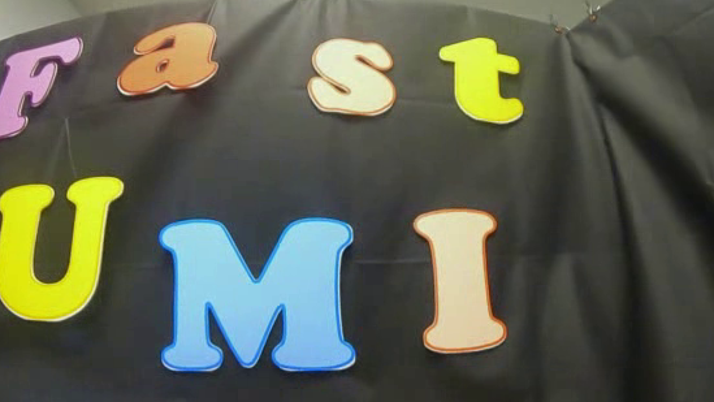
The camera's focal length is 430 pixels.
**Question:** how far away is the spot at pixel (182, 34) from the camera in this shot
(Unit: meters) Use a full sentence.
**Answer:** In camera coordinates, the spot at pixel (182, 34) has a depth of 0.828 m.

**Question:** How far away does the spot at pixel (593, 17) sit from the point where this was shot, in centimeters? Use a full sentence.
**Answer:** The camera sees the spot at pixel (593, 17) at a depth of 83.8 cm.

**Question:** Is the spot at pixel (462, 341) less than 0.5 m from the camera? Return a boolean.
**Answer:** False

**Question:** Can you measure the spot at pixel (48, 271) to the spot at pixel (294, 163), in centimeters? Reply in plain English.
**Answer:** Straight-line distance, the spot at pixel (48, 271) to the spot at pixel (294, 163): 53.6 cm.

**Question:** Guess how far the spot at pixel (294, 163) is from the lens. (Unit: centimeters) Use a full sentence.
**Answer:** The spot at pixel (294, 163) has a depth from the camera of 78.6 cm.

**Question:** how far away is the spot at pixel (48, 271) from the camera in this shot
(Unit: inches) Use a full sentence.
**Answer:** From the lens, the spot at pixel (48, 271) is about 24.6 in away.

